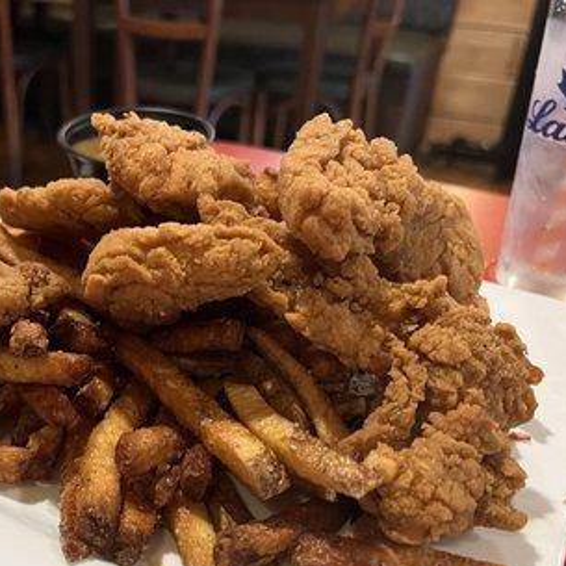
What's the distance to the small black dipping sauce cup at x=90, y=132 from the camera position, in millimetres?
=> 508
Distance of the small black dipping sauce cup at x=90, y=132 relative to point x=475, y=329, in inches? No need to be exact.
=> 8
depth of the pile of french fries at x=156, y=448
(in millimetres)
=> 342
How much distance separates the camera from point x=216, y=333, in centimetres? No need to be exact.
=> 36
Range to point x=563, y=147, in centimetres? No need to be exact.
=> 44
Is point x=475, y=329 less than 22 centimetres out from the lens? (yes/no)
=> no
